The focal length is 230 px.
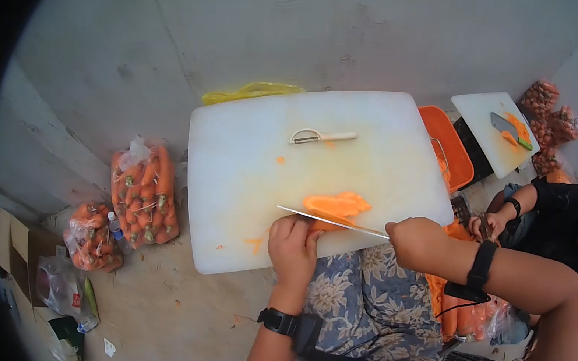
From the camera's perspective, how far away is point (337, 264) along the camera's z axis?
385 mm

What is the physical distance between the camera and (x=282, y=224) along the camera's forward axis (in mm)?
350

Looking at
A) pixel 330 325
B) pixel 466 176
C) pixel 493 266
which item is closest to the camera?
pixel 493 266

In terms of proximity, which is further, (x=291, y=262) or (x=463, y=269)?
(x=291, y=262)

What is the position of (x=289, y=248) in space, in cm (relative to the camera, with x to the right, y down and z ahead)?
(-0.1, 9.9, 32.2)

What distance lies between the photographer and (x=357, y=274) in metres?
0.397

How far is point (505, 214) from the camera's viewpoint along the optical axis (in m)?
0.407

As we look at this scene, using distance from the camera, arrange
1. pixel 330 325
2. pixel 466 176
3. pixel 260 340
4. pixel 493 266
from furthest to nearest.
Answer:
1. pixel 466 176
2. pixel 330 325
3. pixel 260 340
4. pixel 493 266

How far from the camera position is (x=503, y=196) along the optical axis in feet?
1.665

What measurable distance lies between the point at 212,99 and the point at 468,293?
0.747 meters

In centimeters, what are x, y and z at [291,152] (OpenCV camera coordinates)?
(0.5, -5.5, 44.6)

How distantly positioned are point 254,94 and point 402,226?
0.541 meters

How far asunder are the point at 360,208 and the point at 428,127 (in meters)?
0.515

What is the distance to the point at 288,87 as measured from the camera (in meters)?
0.637

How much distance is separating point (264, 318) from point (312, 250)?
0.459 feet

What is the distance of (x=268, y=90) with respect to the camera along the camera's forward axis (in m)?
0.637

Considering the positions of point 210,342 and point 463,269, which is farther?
point 210,342

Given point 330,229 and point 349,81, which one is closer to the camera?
point 330,229

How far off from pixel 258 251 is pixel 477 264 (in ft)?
1.127

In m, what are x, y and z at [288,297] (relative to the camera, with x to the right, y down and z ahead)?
(-0.006, 0.181, 0.318)

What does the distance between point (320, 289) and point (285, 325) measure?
0.108 m

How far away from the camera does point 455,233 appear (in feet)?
1.917

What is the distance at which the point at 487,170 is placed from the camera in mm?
571
